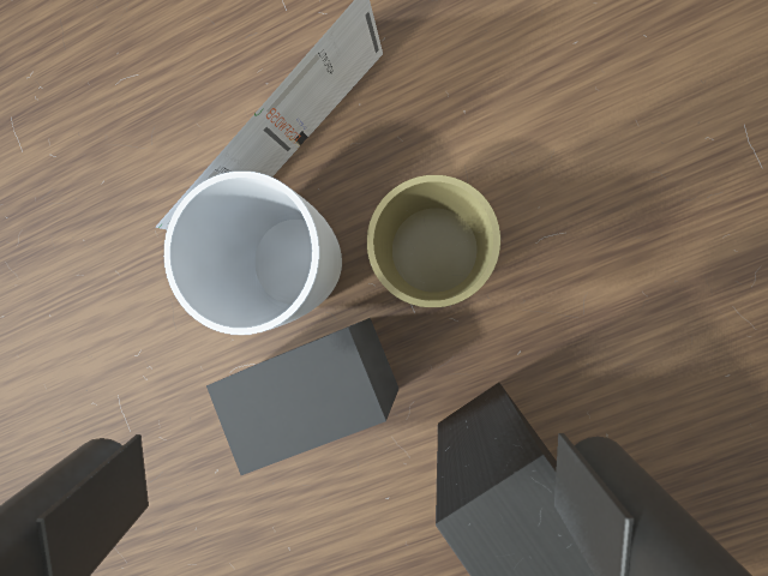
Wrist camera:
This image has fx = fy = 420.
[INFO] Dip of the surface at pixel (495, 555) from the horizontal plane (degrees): 0
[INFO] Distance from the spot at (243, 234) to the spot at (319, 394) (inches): 3.2
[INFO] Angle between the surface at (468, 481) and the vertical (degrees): 0
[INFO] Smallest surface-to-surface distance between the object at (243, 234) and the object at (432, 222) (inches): 0.5
